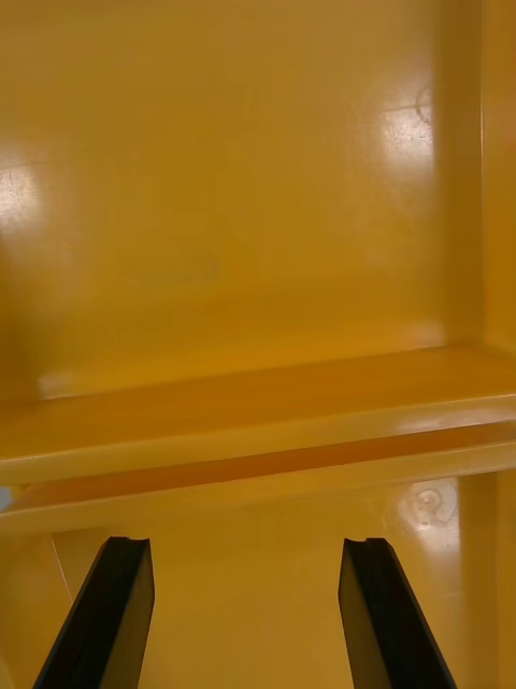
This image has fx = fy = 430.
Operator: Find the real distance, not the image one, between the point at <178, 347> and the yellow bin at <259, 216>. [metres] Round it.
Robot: The distance is about 0.09 metres.
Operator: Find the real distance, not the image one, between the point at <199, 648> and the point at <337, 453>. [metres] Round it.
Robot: The distance is about 0.21 metres.
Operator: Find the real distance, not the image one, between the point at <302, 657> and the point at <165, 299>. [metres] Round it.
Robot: The distance is about 0.28 metres.
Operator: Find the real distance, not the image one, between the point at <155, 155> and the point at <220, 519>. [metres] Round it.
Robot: The distance is about 0.23 metres.
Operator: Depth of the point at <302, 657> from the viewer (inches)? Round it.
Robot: Depth: 12 inches.
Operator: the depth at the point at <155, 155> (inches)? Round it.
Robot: Its depth is about 9 inches.
